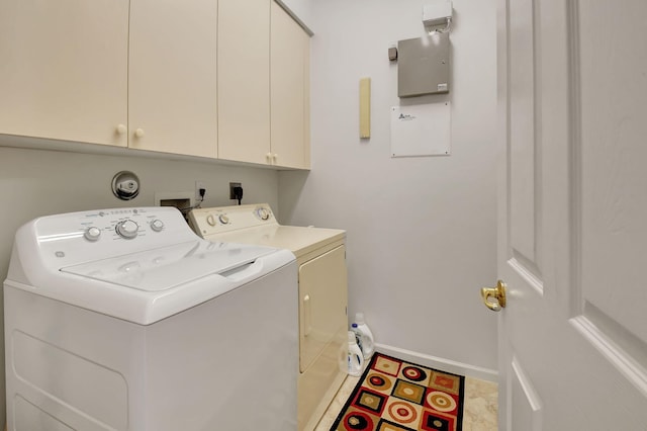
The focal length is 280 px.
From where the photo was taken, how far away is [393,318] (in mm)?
2047

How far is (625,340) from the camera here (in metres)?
0.30

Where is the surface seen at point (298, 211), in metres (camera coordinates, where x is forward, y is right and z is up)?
(2.31, -0.20, 0.03)

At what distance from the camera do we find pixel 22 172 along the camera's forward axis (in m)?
0.99

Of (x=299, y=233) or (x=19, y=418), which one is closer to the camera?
(x=19, y=418)

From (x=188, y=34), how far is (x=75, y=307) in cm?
112

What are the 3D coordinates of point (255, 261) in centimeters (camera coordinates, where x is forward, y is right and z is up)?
(97, -23, -16)

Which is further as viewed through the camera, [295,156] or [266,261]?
[295,156]

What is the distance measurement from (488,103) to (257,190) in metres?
1.65

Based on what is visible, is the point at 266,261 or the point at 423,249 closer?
the point at 266,261

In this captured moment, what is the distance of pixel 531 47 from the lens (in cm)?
54

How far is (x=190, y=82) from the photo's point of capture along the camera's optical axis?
48.1 inches

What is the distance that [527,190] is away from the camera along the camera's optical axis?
569 mm

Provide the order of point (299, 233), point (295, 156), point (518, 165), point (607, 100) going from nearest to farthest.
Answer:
1. point (607, 100)
2. point (518, 165)
3. point (299, 233)
4. point (295, 156)

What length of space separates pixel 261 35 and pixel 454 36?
47.5 inches

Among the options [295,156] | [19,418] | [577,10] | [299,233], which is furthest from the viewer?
[295,156]

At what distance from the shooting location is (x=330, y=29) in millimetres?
2131

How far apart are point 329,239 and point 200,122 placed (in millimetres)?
850

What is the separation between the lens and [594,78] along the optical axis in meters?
0.34

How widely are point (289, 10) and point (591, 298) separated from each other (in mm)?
2189

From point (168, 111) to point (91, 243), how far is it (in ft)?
1.85

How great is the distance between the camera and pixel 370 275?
210 centimetres

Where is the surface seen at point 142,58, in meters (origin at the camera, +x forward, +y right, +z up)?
(1.03, -0.66, 0.58)
